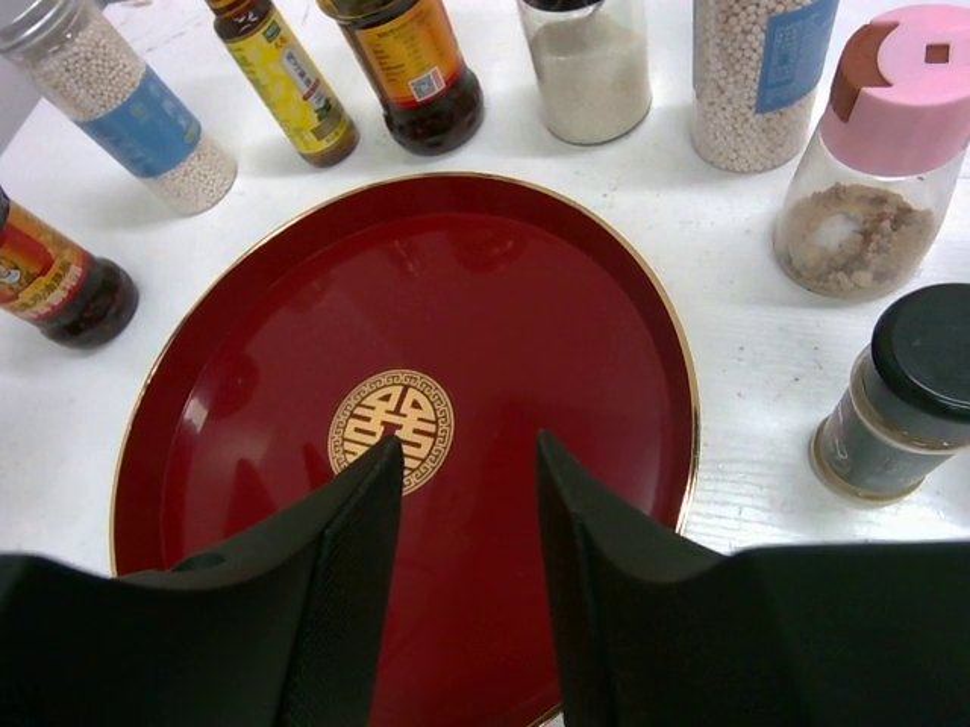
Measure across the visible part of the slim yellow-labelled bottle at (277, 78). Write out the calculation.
True size ~ 3.7 cm
Endpoints: (258, 91), (308, 57)
Size in the image = sqrt((308 - 258)**2 + (91 - 57)**2) = 60 px
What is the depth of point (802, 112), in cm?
28.6
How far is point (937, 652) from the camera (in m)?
0.030
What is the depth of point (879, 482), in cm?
21.4
